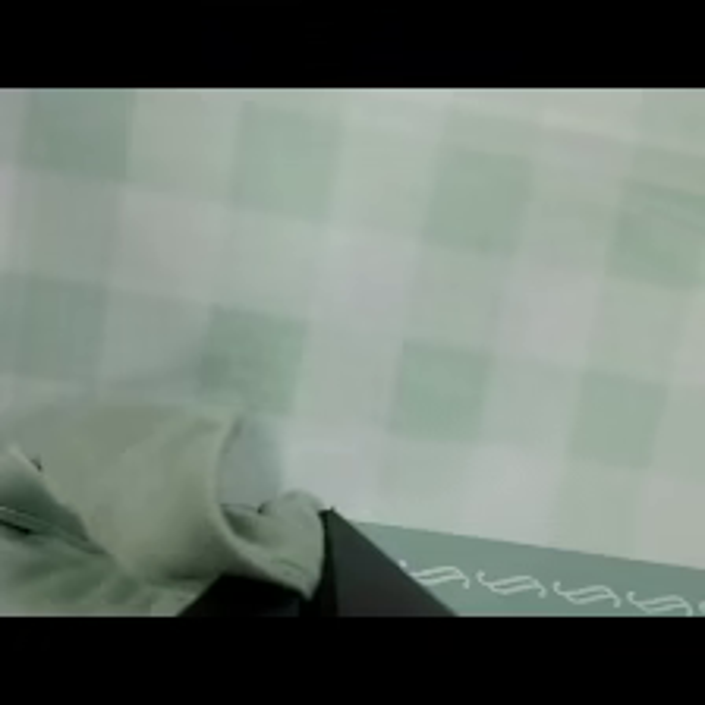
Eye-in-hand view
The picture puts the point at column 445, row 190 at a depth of 29.9 centimeters.
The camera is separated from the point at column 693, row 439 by 32.3 centimeters.
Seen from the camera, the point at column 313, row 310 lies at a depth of 29.9 centimeters.
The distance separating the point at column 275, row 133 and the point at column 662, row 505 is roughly 23.4 centimeters.
